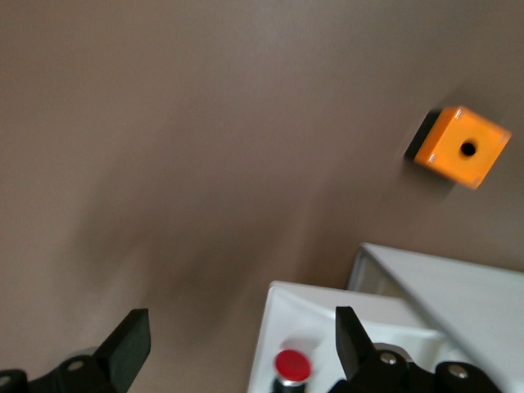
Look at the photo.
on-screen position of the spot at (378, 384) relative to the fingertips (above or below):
Below
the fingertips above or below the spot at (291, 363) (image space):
Above
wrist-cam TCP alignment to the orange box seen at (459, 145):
Right: 25.3 centimetres / up: 9.8 centimetres
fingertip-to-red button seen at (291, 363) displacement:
Right: 3.8 centimetres / down: 10.9 centimetres / forward: 11.7 centimetres
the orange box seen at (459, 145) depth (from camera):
38.5 centimetres
